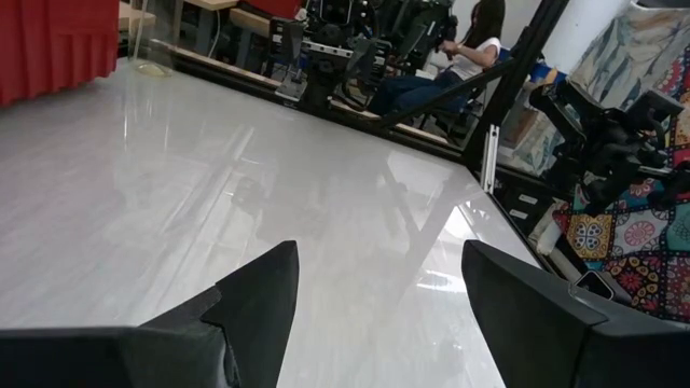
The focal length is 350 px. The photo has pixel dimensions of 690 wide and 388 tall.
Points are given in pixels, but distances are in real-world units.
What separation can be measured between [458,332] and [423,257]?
109 millimetres

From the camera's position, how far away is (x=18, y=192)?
0.29 metres

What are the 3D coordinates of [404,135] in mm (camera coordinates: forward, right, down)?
(784, 127, -140)

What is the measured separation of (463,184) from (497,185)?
0.17 metres

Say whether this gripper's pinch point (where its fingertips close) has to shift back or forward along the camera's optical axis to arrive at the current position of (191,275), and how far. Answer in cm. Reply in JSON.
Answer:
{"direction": "forward", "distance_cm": 17.1}

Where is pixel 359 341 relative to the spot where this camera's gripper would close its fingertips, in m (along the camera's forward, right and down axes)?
(0.174, -0.001, 0.098)

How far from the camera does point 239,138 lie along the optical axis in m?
0.53

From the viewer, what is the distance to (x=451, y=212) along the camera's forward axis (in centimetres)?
56.1

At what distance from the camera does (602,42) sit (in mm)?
3014

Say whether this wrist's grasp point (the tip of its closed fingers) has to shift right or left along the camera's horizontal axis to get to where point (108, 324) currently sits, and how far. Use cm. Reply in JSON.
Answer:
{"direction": "left", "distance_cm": 16.5}

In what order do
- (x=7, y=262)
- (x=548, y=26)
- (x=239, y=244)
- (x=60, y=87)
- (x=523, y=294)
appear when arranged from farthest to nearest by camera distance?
(x=548, y=26), (x=60, y=87), (x=239, y=244), (x=7, y=262), (x=523, y=294)

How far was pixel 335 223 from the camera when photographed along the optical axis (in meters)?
0.42

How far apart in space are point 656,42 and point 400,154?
9.944 feet

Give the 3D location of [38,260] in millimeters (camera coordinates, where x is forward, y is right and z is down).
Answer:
(243, -218, 44)

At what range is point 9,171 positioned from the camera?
30.4 cm

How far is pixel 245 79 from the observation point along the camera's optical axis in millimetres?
751

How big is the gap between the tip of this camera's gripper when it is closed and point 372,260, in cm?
28.0

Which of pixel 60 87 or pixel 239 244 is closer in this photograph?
pixel 239 244

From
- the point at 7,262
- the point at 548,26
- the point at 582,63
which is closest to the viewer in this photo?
the point at 7,262

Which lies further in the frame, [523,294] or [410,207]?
[410,207]

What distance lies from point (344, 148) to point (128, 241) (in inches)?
16.47

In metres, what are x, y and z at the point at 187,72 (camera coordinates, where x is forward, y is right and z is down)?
(0.697, -0.324, -0.251)

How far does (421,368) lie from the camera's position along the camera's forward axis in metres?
0.28

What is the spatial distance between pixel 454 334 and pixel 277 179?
0.920ft

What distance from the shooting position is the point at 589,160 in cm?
78.5

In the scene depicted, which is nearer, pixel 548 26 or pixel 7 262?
pixel 7 262
